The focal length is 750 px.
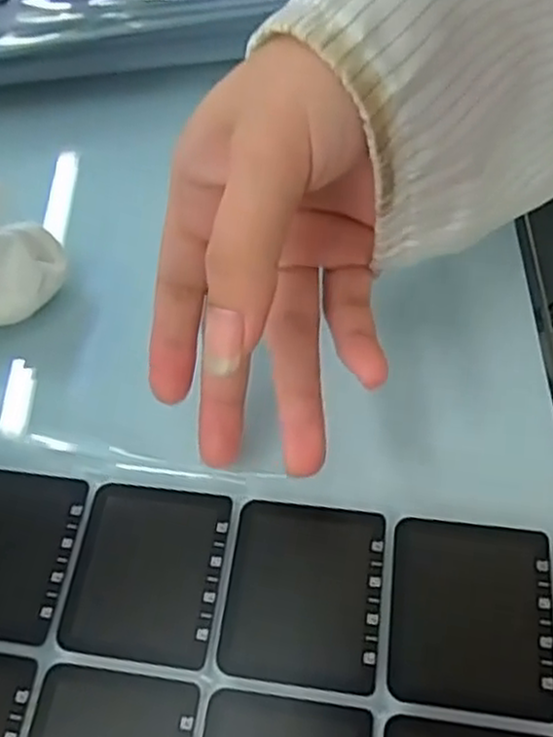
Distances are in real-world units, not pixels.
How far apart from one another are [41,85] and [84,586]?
0.251 meters

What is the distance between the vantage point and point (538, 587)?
24.6 cm

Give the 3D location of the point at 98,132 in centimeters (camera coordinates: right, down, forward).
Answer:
(-9.7, -12.9, 40.0)

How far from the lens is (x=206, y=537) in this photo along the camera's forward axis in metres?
0.262

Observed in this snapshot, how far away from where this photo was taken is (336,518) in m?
0.262

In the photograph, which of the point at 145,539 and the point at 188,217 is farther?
the point at 145,539

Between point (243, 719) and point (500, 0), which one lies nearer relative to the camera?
point (500, 0)

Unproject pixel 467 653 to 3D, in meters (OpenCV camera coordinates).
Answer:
(0.059, 0.087, 0.239)

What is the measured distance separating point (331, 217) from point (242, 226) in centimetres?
5.6

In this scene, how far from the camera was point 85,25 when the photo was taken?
1.145 ft

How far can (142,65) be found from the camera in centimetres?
36.5

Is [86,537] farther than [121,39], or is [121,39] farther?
[121,39]

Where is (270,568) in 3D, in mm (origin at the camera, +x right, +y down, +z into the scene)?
(-2, 66, 256)

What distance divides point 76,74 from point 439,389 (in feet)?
0.788

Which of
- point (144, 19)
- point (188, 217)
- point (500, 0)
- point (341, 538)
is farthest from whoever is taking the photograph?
point (144, 19)

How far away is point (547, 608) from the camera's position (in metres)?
0.243

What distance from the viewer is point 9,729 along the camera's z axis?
24.0cm

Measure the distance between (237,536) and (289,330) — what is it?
77 mm

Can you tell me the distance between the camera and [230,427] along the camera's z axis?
26.2 centimetres

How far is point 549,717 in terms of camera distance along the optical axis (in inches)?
9.00

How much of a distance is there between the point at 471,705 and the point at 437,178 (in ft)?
0.511

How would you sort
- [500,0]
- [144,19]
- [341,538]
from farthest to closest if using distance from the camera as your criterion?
[144,19] > [341,538] > [500,0]

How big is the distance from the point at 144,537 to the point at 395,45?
0.177 meters
